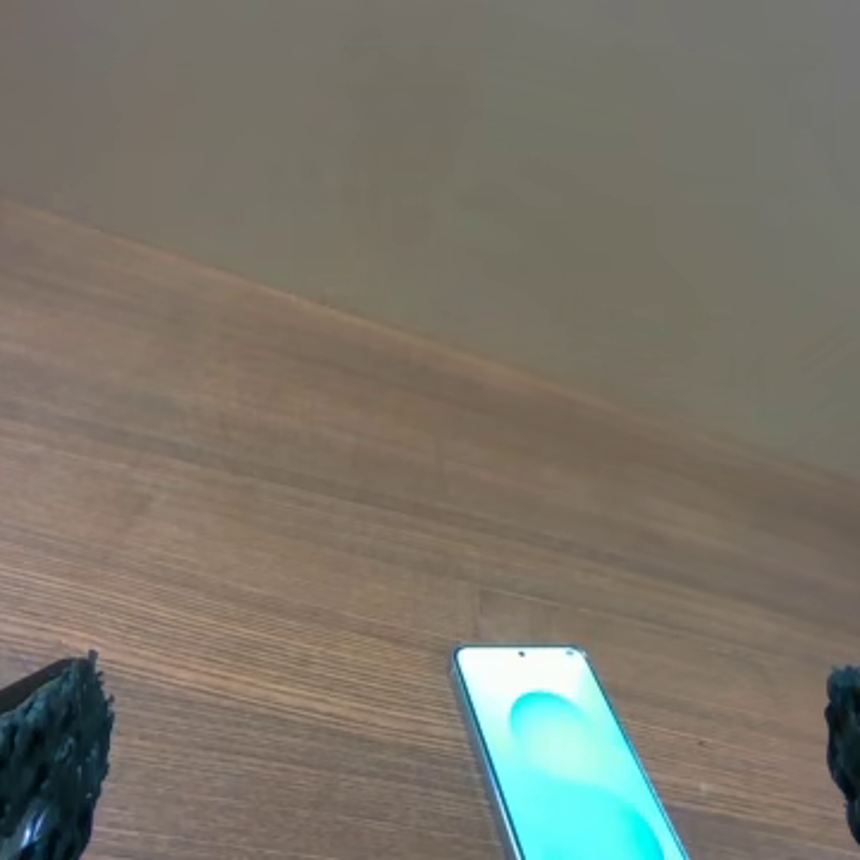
fingertips → the phone: 229 mm
